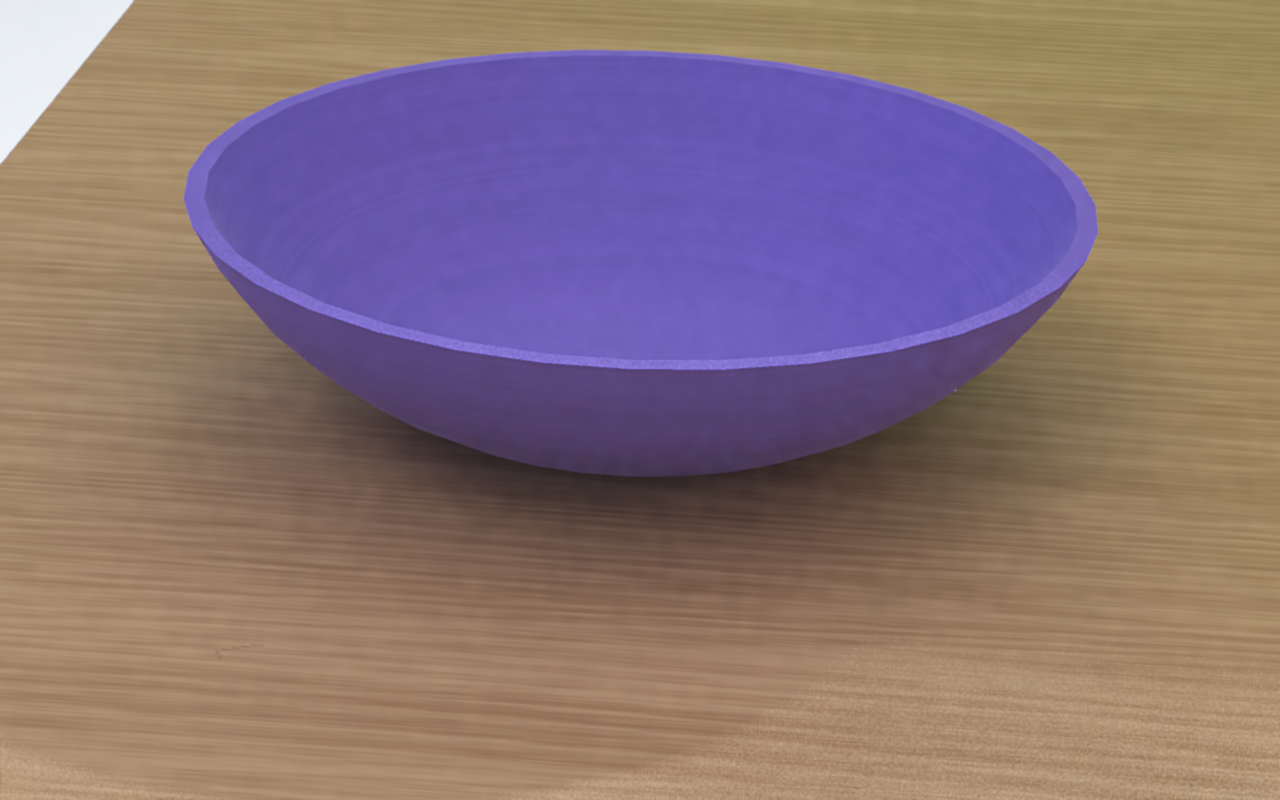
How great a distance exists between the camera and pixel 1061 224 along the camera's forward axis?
0.46 m

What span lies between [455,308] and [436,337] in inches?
3.35

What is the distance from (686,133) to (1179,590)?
139 mm

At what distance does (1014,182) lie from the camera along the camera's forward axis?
47.5 centimetres

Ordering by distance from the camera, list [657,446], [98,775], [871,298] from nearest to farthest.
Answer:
[98,775] → [657,446] → [871,298]

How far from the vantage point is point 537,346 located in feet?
1.54

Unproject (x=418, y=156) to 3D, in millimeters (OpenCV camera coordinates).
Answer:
(-37, -40, 499)

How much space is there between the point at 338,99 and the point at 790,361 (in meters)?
0.13

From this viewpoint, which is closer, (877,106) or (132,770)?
(132,770)

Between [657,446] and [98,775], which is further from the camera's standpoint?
[657,446]

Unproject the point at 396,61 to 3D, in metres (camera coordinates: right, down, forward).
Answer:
(-0.050, -0.069, 0.612)

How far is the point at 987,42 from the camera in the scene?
2.091 ft

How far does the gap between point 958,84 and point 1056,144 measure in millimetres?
38

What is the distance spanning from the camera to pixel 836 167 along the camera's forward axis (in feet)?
1.65

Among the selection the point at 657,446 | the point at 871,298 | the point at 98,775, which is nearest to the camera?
the point at 98,775

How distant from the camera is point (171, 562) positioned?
1.340 feet

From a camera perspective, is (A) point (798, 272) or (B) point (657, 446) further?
(A) point (798, 272)

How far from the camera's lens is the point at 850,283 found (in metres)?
0.49

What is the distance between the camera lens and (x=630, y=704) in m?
0.38

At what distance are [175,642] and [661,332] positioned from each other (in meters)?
0.12

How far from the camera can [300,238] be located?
18.57 inches

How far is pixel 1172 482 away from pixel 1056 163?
2.28 inches

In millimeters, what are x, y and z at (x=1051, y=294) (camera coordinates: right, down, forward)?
(58, -15, 421)
